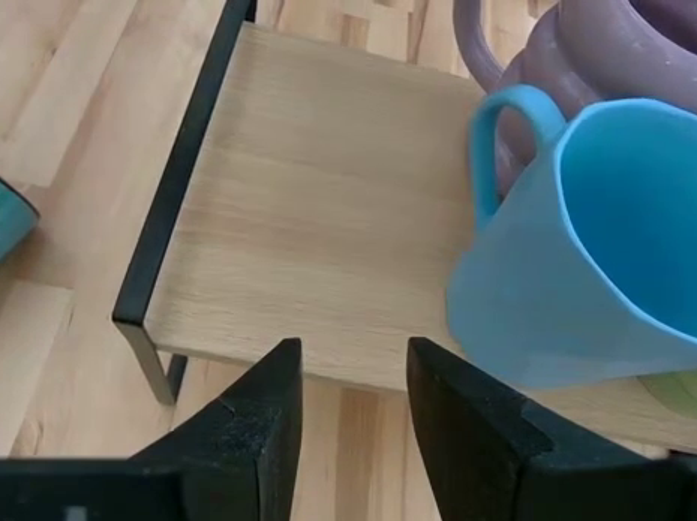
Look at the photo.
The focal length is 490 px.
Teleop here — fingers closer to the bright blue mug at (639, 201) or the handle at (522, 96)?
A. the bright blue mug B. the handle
B. the handle
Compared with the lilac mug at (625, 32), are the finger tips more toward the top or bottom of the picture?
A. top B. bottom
B. bottom
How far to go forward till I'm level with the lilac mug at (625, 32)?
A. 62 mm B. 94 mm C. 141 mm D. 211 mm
B. 94 mm
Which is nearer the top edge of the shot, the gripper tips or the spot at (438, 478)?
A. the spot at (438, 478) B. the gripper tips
B. the gripper tips
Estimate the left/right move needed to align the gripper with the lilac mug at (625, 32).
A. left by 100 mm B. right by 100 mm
B. right by 100 mm
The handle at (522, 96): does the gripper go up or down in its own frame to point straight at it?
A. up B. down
A. up
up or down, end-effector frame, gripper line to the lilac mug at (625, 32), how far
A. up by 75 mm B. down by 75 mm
A. up by 75 mm
